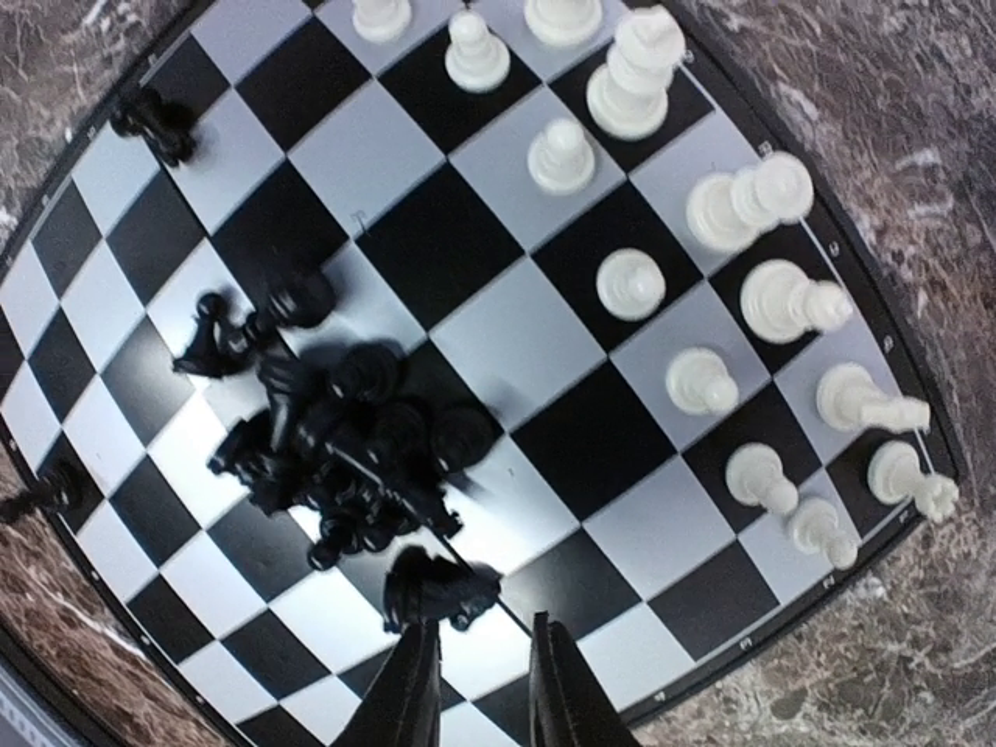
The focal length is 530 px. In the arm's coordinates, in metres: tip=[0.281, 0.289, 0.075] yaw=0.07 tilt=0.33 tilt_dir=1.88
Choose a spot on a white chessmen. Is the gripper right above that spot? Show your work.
White chessmen: at (786, 304)
Spot straight below the gripper: (499, 547)
Offset right in the image ≈ 0.070 m
Offset up in the image ≈ 0.064 m
Image right, in the arm's axes = (cos(yaw), sin(yaw)) = (cos(0.07), sin(0.07)) = (0.998, 0.070)
Image up, in the arm's axes = (-sin(yaw), cos(yaw)) = (-0.070, 0.998)
Move = offset right × image right + offset up × image up = 0.070 × (0.998, 0.070) + 0.064 × (-0.070, 0.998) = (0.065, 0.069) m
New position = tip + move = (0.281, 0.289) + (0.065, 0.069) = (0.346, 0.358) m
Distance to move = √(0.065² + 0.069²) = 0.095 m
Lined up (within 0.02 m)? 0.095 ≥ 0.02, so no
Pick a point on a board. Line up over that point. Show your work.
Board: at (347, 162)
Spot straight below the gripper: (499, 547)
Offset right in the image ≈ -0.038 m
Offset up in the image ≈ 0.102 m
Image right, in the arm's axes = (cos(yaw), sin(yaw)) = (cos(0.07), sin(0.07)) = (0.998, 0.070)
Image up, in the arm's axes = (-sin(yaw), cos(yaw)) = (-0.070, 0.998)
Move = offset right × image right + offset up × image up = -0.038 × (0.998, 0.070) + 0.102 × (-0.070, 0.998) = (-0.045, 0.099) m
New position = tip + move = (0.281, 0.289) + (-0.045, 0.099) = (0.236, 0.388) m
Distance to move = √((-0.045)² + 0.099²) = 0.109 m
Already lined up (within 0.02 m)? 0.109 ≥ 0.02, so no
